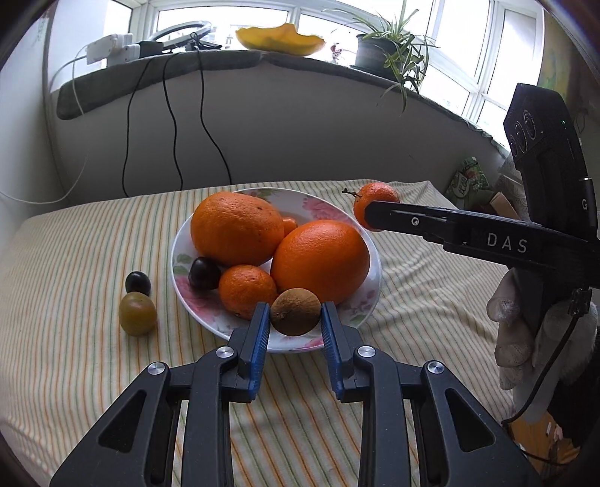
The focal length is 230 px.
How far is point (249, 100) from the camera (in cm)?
35.4
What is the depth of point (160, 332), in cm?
14.9
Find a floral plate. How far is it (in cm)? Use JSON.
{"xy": [205, 306], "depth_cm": 14.6}
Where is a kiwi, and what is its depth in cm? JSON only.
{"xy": [296, 308], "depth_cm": 11.1}
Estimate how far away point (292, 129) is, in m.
0.427
